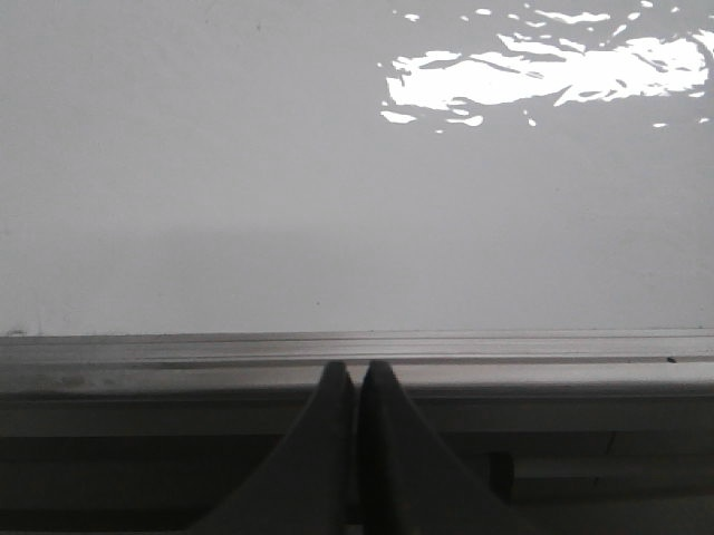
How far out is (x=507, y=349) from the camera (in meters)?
0.181

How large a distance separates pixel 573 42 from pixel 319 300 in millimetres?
130

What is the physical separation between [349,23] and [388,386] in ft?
0.488

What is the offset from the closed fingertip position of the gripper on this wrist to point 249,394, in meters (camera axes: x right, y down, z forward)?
(-0.034, 0.014, 0.059)

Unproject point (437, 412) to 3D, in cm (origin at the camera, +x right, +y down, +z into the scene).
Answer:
(2.6, 5.4, 17.8)

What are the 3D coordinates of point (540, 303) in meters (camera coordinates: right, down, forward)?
(0.061, 0.020, 0.185)

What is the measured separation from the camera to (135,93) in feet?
0.661

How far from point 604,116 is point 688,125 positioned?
0.029 metres

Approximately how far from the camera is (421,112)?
19.7 cm

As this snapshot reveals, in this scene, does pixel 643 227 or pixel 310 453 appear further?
pixel 643 227

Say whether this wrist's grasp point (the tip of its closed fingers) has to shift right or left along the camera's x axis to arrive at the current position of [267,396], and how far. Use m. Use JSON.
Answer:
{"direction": "left", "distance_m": 0.028}

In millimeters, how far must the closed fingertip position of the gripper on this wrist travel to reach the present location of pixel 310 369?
65

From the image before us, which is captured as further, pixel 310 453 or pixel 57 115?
pixel 57 115

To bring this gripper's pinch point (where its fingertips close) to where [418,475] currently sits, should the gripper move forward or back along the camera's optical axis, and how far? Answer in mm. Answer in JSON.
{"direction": "back", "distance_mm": 43}

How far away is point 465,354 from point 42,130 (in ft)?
0.555

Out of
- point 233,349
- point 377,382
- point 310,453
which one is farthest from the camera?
point 233,349

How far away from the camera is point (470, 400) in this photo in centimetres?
17.7

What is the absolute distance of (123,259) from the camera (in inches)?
7.57

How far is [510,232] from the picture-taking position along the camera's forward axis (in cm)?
18.9

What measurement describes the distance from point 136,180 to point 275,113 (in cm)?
5.5

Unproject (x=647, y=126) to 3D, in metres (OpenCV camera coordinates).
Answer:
(0.101, -0.042, 0.194)

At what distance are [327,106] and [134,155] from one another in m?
0.071

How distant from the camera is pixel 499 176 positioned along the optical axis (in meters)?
0.192

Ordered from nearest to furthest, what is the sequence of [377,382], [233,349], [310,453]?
[310,453] → [377,382] → [233,349]

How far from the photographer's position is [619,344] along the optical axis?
0.180 meters

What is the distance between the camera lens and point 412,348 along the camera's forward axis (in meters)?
0.183

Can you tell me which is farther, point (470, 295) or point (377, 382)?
point (470, 295)
